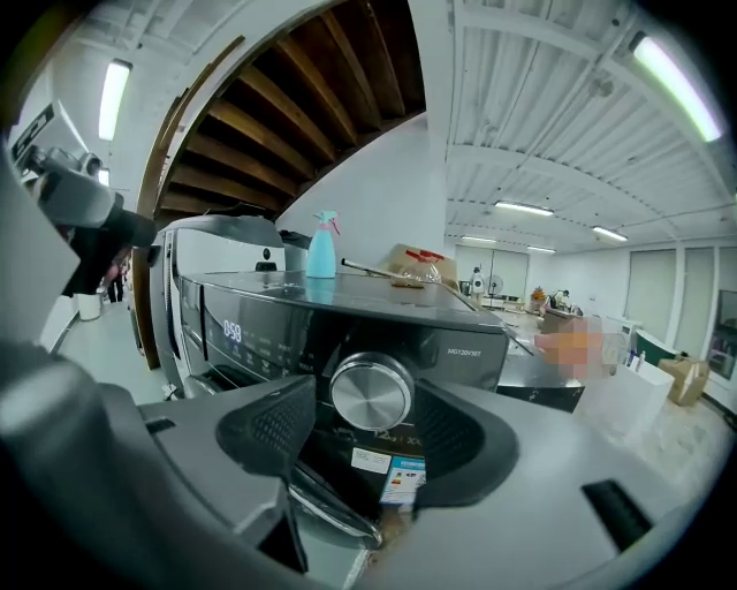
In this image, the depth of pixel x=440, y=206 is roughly 1.96m.
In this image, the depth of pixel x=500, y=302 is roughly 5.83m.
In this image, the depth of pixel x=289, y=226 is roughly 1.83m.
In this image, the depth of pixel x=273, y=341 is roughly 0.16m.
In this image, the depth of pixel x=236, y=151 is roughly 0.94m.
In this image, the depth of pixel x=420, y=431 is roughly 0.08m.
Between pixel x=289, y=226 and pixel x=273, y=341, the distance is 2.02m.
